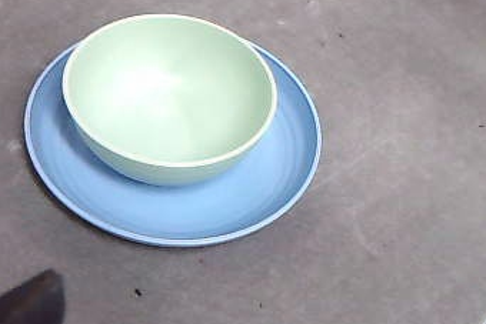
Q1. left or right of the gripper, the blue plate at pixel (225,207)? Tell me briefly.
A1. The answer is left.

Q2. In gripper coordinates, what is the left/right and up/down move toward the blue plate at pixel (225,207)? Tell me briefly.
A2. Go 5.6 centimeters left and 13.2 centimeters down.

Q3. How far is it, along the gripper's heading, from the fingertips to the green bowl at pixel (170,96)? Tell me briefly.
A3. That'd be 36.2 centimeters.

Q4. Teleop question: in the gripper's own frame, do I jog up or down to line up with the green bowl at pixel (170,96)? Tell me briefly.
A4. Move the gripper down.

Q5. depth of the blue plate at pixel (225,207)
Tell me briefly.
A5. Roughly 43.7 centimeters from the viewpoint.

